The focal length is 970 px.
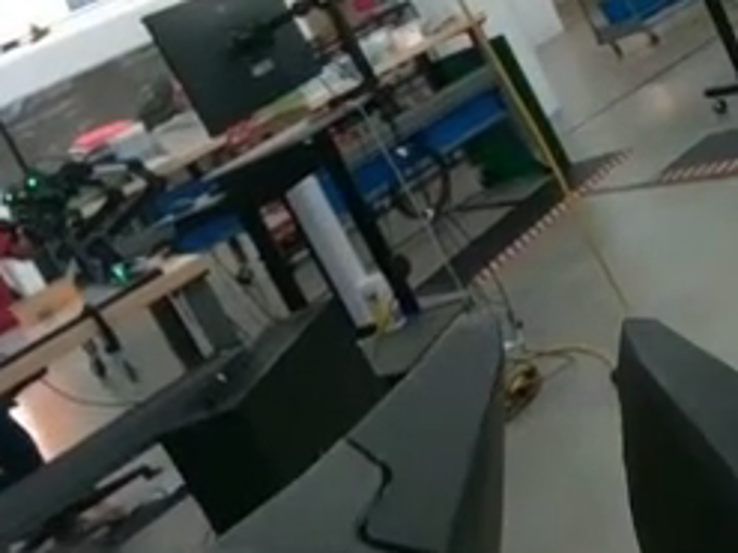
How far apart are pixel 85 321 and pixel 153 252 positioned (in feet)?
2.06

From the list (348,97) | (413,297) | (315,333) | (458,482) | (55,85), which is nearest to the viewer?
(458,482)

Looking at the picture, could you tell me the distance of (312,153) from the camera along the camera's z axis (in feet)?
11.25

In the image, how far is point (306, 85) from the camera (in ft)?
11.78

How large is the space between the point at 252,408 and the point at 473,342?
2.25 meters

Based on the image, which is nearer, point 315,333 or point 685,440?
point 685,440

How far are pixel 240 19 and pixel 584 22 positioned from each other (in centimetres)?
306.0

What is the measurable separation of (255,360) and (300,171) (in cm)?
104.5

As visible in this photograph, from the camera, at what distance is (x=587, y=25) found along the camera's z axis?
5670 millimetres

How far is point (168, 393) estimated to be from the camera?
2626 millimetres

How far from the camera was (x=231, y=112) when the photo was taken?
3143 millimetres

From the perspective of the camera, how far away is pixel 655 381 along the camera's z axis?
8.6 cm

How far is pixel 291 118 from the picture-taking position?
363.9 cm

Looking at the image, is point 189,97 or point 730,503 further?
point 189,97

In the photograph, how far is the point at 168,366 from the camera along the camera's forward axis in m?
3.37

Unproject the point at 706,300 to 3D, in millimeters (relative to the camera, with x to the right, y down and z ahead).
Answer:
(1036, 74, 2890)

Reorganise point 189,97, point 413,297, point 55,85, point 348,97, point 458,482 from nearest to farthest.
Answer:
point 458,482 < point 189,97 < point 348,97 < point 413,297 < point 55,85

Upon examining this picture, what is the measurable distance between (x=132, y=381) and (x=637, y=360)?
11.133 ft

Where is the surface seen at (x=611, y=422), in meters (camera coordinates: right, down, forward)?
(0.642, 0.384, 2.539)

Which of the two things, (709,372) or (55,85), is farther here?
(55,85)

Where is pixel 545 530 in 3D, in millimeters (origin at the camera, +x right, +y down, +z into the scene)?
(413, 583, 2261)

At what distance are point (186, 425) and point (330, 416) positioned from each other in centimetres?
39.3

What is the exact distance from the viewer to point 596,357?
115.71 inches
